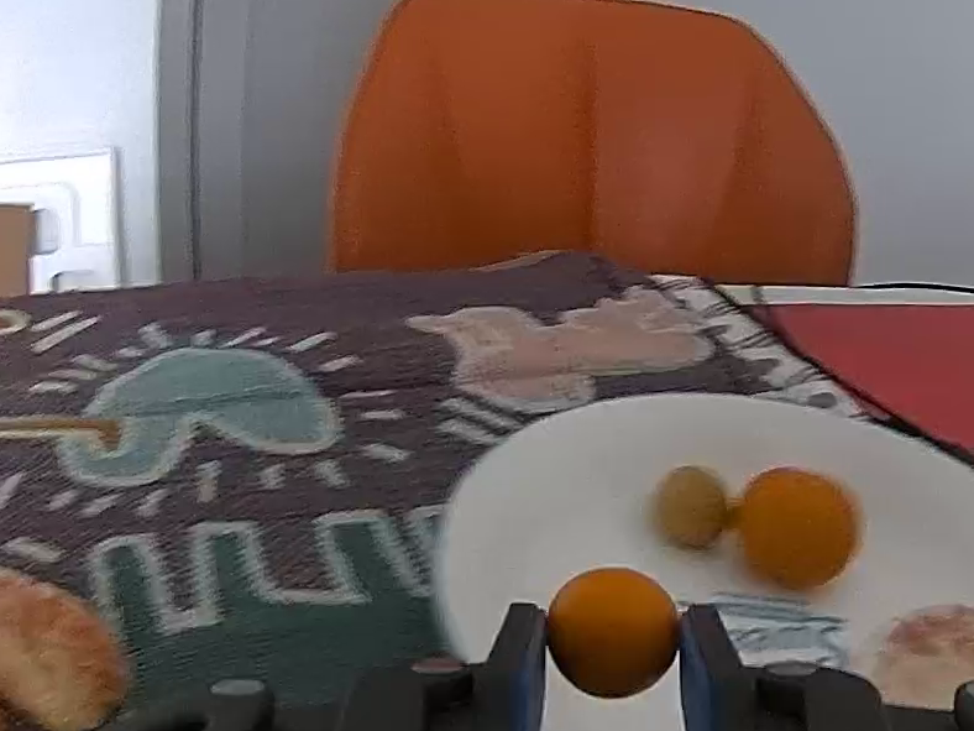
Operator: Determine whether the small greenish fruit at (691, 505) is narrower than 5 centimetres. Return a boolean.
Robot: True
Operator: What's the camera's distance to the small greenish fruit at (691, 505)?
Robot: Close to 30.9 centimetres.
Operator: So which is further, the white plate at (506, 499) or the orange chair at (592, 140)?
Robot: The orange chair is the farther one.
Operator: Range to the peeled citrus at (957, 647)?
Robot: Estimated at 25.6 centimetres.
